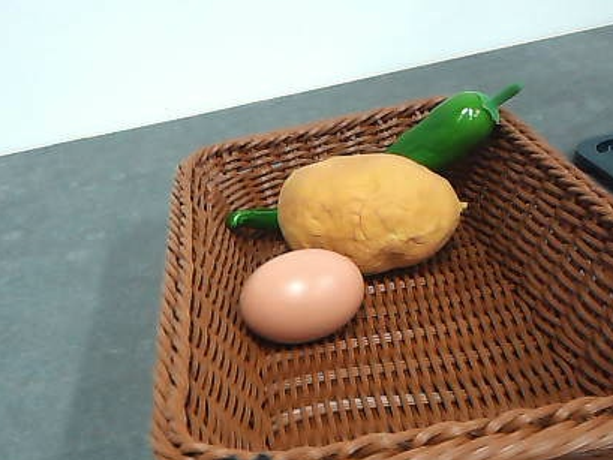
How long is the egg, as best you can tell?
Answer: 0.060 m
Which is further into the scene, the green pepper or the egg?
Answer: the green pepper
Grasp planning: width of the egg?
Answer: 0.042 m
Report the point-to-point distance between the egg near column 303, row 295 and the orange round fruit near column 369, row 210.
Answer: 0.059 m
